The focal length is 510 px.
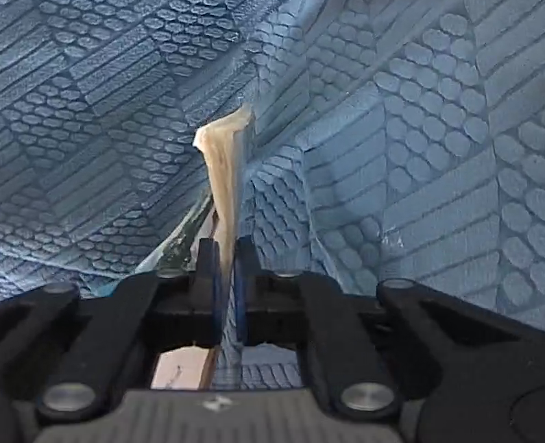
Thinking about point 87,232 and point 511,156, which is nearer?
point 511,156

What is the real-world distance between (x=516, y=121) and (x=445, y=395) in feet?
0.449

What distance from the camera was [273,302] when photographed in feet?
0.332

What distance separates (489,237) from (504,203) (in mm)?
13

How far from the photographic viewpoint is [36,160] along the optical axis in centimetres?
34.1

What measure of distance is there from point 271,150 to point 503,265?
17.7 centimetres

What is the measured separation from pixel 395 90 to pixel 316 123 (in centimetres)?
6.2

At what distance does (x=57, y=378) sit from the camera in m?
0.063

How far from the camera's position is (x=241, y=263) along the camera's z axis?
0.387 feet

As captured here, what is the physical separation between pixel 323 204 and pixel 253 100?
0.113 m

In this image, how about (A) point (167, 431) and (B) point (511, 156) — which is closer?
(A) point (167, 431)

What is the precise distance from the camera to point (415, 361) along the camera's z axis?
77 millimetres

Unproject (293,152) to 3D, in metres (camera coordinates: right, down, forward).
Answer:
(0.012, -0.039, 0.292)

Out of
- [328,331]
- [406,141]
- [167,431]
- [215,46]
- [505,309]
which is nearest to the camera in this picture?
[167,431]

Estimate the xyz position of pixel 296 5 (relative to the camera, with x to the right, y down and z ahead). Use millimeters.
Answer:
(17, -134, 299)

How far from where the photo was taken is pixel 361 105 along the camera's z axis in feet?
0.804

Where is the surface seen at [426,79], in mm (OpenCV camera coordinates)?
(68, -59, 208)

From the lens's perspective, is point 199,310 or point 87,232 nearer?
point 199,310

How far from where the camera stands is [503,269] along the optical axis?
0.166 meters

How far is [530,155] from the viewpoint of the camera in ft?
0.529

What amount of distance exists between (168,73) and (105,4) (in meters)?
0.066

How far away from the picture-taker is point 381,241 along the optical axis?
221 mm

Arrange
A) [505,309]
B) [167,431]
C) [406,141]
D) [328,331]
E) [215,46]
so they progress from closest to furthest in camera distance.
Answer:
[167,431] < [328,331] < [505,309] < [406,141] < [215,46]
